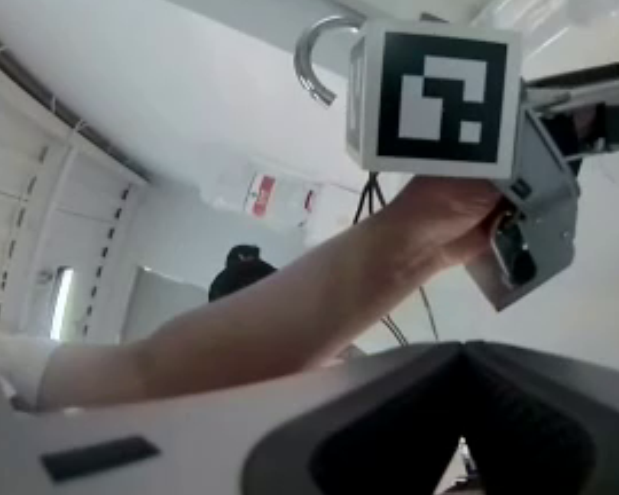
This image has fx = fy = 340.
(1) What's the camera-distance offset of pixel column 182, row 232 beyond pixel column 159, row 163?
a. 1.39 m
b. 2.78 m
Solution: a
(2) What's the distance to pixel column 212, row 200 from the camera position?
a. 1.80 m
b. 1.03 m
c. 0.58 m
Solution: a
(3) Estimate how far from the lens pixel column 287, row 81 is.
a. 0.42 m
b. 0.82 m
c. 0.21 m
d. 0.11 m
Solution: b
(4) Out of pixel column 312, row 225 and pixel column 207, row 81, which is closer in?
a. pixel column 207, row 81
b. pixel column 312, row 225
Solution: a
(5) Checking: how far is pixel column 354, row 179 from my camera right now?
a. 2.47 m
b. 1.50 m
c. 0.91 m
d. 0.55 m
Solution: b
